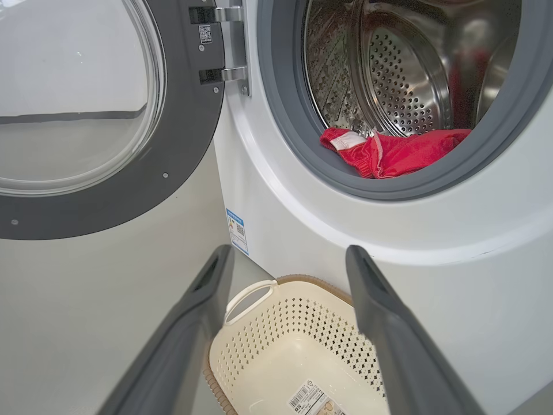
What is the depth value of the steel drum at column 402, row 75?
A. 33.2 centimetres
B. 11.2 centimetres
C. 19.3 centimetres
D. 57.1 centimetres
D
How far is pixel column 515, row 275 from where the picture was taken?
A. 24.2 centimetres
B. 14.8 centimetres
A
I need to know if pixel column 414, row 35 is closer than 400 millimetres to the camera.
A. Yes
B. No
B
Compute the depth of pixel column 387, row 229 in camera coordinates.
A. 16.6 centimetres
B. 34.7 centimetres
B
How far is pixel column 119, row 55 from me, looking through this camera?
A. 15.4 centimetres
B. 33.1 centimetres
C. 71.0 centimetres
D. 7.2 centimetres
B
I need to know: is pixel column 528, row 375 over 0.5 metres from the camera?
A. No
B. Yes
A
